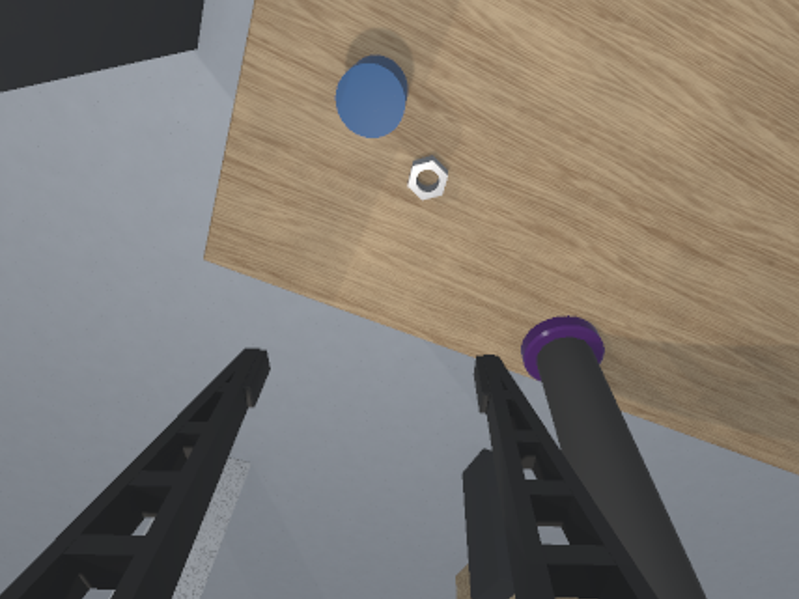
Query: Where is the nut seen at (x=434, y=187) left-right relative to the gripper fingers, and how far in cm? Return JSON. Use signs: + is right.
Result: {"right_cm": 2.8}
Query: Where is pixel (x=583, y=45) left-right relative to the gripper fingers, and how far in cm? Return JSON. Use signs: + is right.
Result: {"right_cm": 14.2}
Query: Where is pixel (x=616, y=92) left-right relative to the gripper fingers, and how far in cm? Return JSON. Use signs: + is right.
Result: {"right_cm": 17.6}
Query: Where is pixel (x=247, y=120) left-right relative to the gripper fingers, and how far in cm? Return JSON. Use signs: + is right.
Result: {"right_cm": -13.4}
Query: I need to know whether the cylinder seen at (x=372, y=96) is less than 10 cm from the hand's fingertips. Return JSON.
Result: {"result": false}
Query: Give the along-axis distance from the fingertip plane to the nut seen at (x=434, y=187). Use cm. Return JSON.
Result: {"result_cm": 29.5}
